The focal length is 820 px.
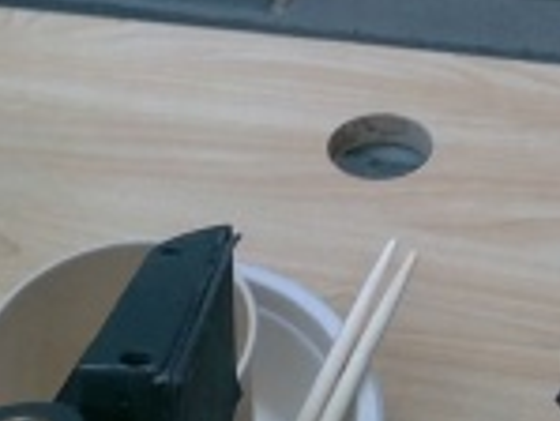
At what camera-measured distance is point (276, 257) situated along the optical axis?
34.5 centimetres

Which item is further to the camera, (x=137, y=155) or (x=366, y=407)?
(x=137, y=155)

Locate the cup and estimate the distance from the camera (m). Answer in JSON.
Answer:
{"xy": [35, 332], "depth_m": 0.238}

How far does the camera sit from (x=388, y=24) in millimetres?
1633

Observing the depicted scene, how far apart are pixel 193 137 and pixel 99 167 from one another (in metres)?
0.048

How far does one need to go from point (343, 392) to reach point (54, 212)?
0.203m

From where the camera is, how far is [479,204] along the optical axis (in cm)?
35.4

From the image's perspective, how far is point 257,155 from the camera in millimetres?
396

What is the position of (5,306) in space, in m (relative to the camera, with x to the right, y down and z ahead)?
(-0.075, 0.026, 0.228)

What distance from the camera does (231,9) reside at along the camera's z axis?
5.692 ft

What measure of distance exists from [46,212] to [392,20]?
1.354 metres

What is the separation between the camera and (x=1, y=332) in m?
0.227

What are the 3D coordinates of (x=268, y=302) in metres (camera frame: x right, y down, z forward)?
(-0.003, 0.031, 0.272)

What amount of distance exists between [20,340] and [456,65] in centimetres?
28.5

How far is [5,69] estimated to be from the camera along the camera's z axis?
1.581 ft

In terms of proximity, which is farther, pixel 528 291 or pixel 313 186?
pixel 313 186

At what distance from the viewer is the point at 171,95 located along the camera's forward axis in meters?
0.444

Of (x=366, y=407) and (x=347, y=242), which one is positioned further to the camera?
(x=347, y=242)
